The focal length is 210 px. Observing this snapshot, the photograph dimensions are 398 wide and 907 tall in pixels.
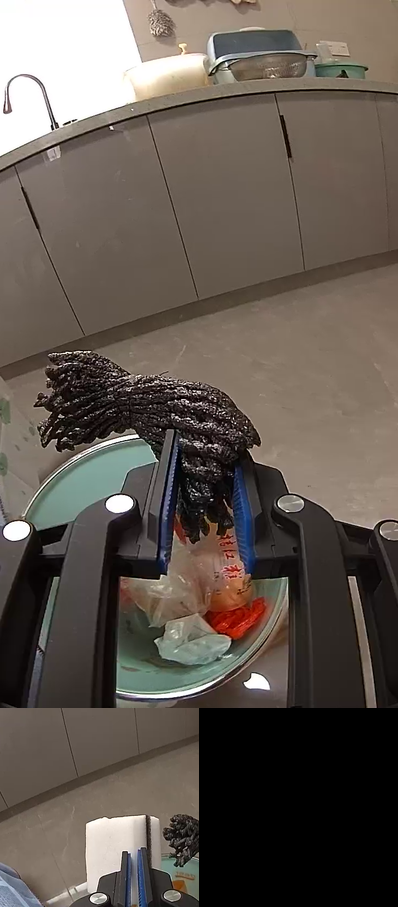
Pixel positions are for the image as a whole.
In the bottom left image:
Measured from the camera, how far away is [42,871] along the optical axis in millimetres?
840

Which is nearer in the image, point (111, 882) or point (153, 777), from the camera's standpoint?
point (111, 882)

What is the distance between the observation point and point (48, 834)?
1.00 m

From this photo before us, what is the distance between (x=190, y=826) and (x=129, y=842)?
0.09 m

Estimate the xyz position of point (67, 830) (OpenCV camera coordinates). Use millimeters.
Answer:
(-153, 108, 1003)

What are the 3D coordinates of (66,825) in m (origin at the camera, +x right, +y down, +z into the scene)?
(-0.162, 0.086, 1.032)

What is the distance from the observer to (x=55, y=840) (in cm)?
96.7

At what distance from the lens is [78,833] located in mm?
972

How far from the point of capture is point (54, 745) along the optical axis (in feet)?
3.39

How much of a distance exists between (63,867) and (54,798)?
1.580ft

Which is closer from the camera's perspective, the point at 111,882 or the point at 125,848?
the point at 111,882

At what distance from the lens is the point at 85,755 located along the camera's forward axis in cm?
113.3

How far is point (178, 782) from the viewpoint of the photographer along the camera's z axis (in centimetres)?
112.5

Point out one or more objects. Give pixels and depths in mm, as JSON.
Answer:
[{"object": "white sponge", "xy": [119, 845], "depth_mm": 128}]

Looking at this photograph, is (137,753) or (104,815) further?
(137,753)

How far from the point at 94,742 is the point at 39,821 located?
507 millimetres

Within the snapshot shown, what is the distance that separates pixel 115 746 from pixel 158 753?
0.35m

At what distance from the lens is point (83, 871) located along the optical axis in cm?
81.3
